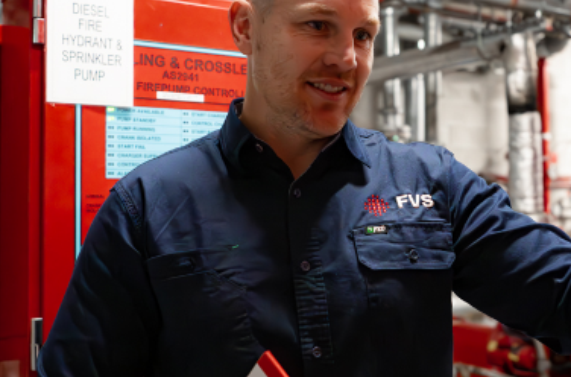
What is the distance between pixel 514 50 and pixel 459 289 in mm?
3151

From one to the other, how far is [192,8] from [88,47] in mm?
261

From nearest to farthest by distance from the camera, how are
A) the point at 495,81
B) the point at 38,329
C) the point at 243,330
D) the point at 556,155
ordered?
1. the point at 243,330
2. the point at 38,329
3. the point at 556,155
4. the point at 495,81

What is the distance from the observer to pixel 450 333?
108 cm

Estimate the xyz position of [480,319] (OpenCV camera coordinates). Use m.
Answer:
(1.21, 0.82, 4.18)

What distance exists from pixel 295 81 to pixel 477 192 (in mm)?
360

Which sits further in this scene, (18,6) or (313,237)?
(18,6)

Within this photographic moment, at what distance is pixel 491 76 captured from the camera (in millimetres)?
6555

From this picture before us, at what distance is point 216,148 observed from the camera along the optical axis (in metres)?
1.15

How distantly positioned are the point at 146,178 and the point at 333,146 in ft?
0.95

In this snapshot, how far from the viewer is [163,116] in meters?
1.66

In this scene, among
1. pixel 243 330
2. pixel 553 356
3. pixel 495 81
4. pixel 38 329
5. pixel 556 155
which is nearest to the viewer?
pixel 243 330

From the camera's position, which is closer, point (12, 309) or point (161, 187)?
point (161, 187)

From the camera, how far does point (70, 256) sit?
1.58 m

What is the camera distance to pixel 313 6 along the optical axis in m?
1.00

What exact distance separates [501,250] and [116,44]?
982 millimetres

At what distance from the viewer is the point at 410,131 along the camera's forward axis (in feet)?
16.8

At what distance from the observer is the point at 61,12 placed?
1.54 metres

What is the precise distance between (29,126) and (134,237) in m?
0.64

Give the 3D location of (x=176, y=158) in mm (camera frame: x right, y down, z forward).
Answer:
(-171, -48, 1137)

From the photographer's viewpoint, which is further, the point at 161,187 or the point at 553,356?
the point at 553,356

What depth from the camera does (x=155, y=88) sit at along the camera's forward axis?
1.64 meters

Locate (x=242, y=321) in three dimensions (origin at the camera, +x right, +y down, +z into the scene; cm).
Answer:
(-6, 19, 99)
